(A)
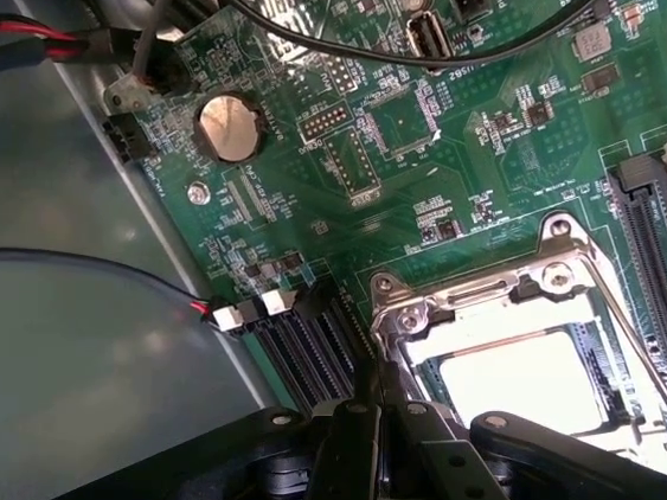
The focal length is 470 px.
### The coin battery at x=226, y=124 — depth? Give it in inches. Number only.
5.7

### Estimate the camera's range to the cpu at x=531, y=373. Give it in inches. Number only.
5.7

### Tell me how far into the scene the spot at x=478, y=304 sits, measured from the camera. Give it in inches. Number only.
5.7

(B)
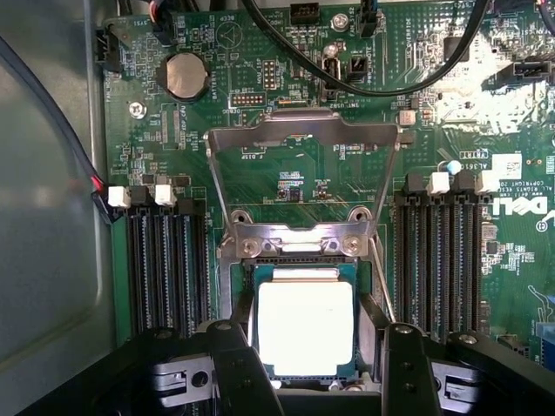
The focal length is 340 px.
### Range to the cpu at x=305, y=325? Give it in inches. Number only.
6.0

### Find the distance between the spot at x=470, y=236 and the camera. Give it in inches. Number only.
6.1

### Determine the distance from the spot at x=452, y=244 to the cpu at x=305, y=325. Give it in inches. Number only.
3.0

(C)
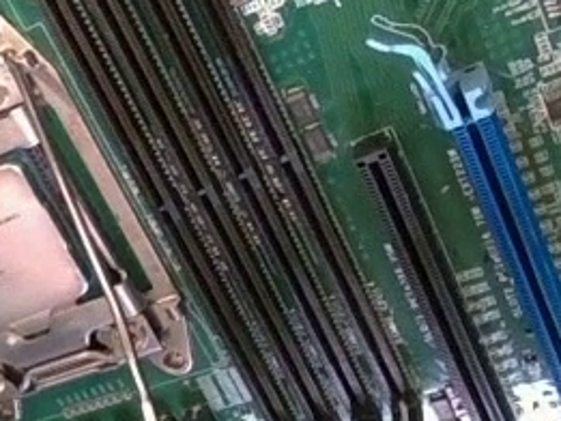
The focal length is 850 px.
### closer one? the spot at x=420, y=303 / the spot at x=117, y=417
spot at x=420, y=303

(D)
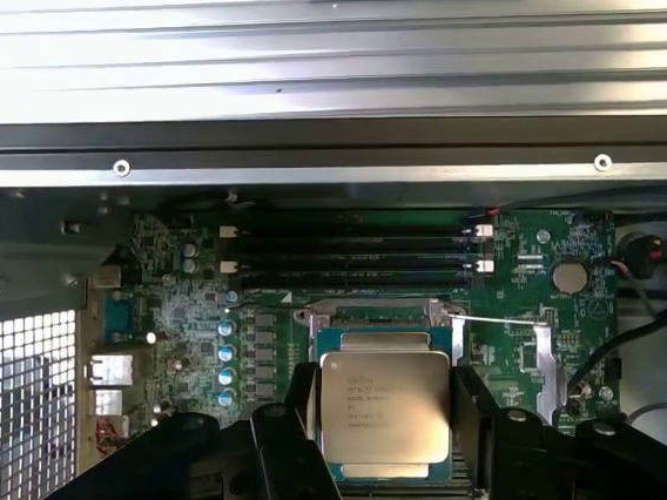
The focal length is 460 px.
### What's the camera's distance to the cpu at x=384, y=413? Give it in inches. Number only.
5.4

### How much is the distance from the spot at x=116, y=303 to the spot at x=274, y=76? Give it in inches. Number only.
7.1

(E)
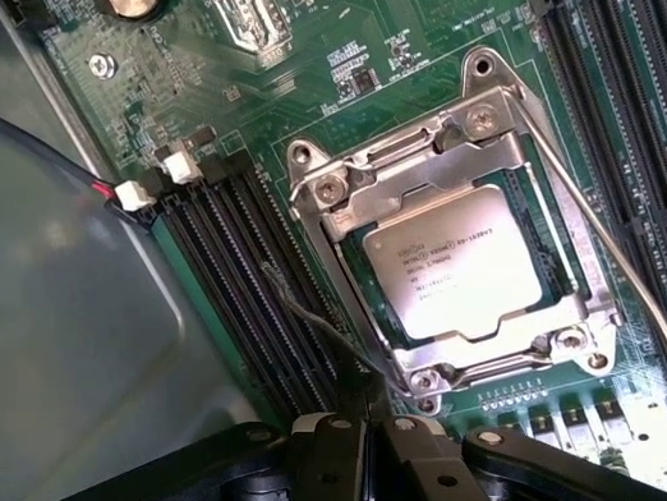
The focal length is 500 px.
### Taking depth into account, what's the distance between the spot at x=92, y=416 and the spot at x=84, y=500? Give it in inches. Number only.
2.3

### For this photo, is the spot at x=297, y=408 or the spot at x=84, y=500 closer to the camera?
spot at x=84, y=500

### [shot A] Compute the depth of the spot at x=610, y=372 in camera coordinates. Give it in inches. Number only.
5.6

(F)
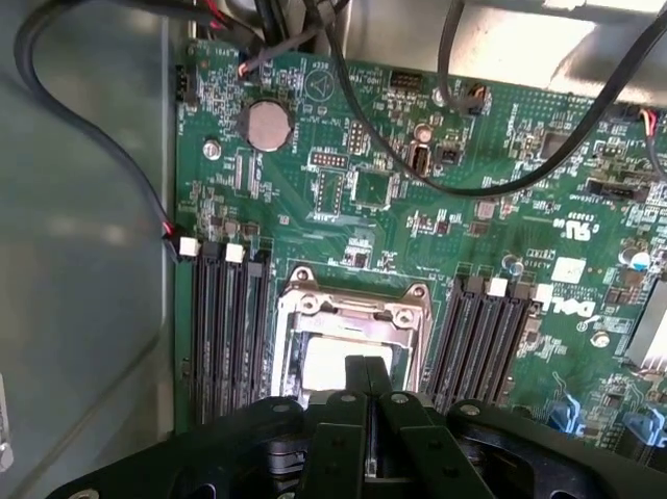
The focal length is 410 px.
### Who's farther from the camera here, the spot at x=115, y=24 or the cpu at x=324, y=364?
cpu at x=324, y=364

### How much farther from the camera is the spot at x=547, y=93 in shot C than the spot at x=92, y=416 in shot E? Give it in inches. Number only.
2.1

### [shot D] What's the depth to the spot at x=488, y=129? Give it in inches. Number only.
5.1

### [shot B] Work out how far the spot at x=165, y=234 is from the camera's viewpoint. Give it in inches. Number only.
6.3

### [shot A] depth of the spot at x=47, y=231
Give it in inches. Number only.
5.1

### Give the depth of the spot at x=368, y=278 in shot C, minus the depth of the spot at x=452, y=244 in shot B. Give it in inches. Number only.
2.0

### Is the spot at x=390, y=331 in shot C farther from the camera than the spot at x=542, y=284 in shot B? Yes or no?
yes

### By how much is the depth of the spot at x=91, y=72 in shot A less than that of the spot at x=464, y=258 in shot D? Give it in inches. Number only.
4.7

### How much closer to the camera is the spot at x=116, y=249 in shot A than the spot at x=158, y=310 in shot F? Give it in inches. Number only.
1.9

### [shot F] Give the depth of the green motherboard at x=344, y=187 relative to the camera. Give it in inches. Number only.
7.3

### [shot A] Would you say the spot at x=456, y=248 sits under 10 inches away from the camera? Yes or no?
yes

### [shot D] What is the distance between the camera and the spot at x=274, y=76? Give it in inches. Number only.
12.5

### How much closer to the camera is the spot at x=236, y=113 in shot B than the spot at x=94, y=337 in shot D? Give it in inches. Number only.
4.3

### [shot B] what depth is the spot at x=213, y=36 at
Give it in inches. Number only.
6.3

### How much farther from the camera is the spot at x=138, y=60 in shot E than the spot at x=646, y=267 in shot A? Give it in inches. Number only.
1.1

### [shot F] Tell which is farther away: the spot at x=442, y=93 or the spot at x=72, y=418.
spot at x=442, y=93

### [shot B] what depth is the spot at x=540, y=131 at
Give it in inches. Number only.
6.1

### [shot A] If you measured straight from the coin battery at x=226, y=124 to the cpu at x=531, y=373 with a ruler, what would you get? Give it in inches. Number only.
4.8

